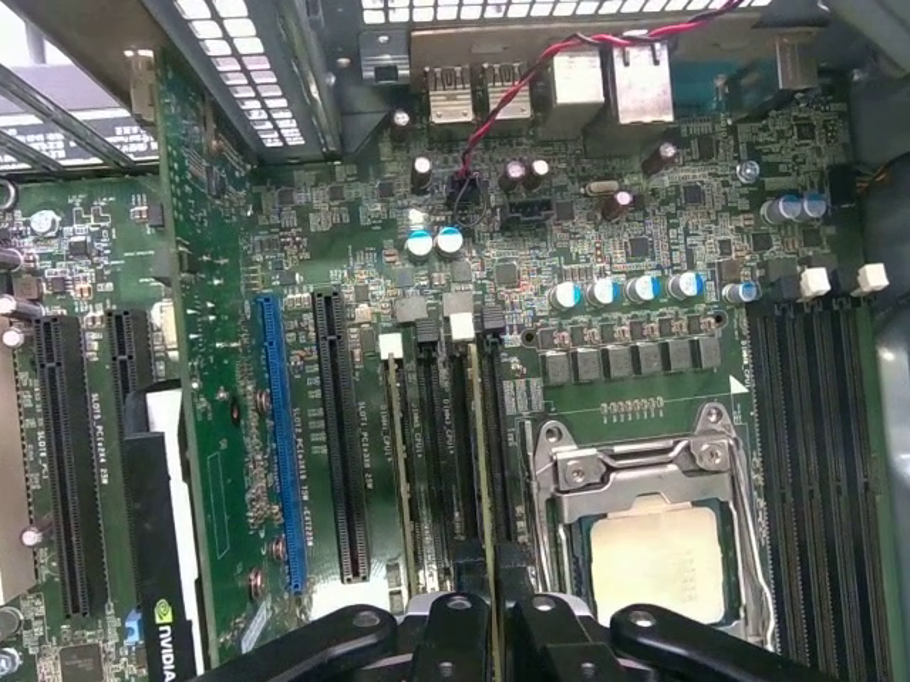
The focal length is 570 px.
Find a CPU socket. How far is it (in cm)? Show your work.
Position in the image: (656, 533)
Endpoints: (538, 545), (754, 522)
Size in pixels = √((754 - 538)² + (545 - 522)²) = 217 px
Actual size ≈ 7.3 cm
Depth = focal length × actual size / size in pixels = 570 × 7.3 / 217 = 19.2 cm
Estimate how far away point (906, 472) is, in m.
0.19
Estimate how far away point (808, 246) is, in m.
0.19
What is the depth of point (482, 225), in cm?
18.4
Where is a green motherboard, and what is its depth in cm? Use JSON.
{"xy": [653, 215], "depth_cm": 18.9}
